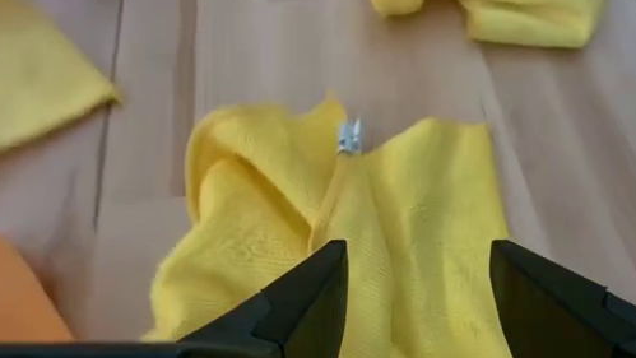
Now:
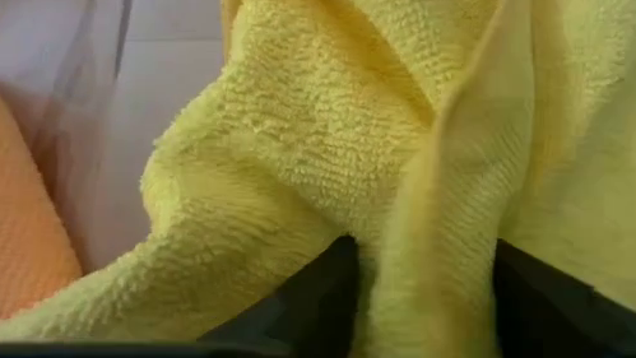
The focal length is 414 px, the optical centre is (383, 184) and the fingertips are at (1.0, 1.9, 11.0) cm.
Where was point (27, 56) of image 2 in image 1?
[26, 225]
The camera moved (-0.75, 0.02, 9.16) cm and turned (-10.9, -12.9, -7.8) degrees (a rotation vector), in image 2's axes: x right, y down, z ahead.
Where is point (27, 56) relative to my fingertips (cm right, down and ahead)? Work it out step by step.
In image 1: (26, 225)
Lens distortion: small
Corrected for the turn = (26, 225) rotated by (10.9, 12.9, 7.8) degrees = (165, 109)
Shift in x = 165 - 27 = 138 px
Pixels from centre = 165 - 383 = -218 px
Depth = (focal length * move right - pixels from centre * move ahead) / shift = (414 * (-0.75) - (-218) * 9.16) / 138 = (-310.5 - (-1996.88)) / 138 = 1686.38 / 138 = 12.2 cm
Right of the camera = (x - centre x) * depth / focal length = (27 - 383) * 12.2 / 414 = -10.5 cm
Down from the camera = (y - centre y) * depth / focal length = (56 - 184) * 12.2 / 414 = -3.8 cm
Offset = (right, down, depth) - fingertips = (-10.5, -3.8, 12.2) - (1.0, 1.9, 11.0) = (-11.5, -5.7, 1.2) cm
If I closed now, would that point be between the fingertips? no
